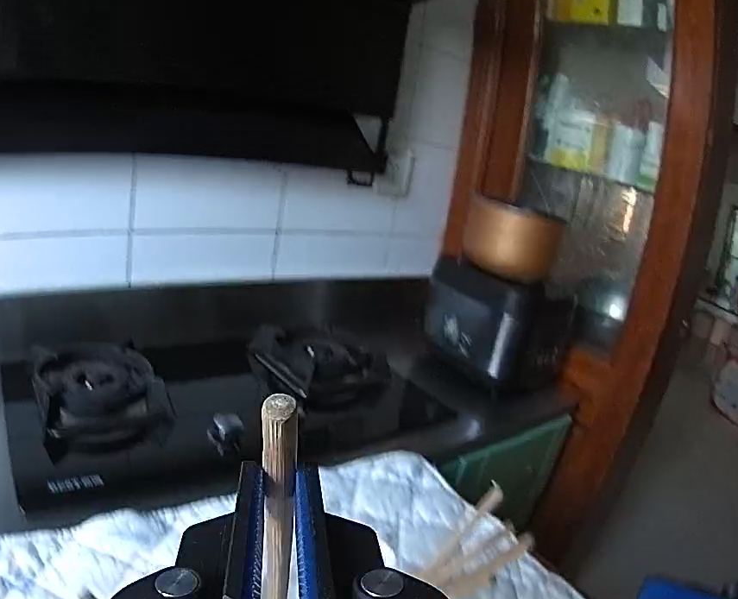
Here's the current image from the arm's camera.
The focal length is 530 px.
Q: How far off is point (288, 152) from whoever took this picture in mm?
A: 1030 mm
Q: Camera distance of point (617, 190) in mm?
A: 1150 mm
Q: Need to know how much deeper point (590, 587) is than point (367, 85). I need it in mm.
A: 447 mm
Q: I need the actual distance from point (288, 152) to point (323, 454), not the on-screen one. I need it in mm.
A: 594 mm
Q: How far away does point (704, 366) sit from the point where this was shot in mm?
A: 4077 mm
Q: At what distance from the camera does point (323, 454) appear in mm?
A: 767 mm
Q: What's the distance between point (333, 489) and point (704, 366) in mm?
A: 4629 mm
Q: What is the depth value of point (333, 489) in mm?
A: 648 mm
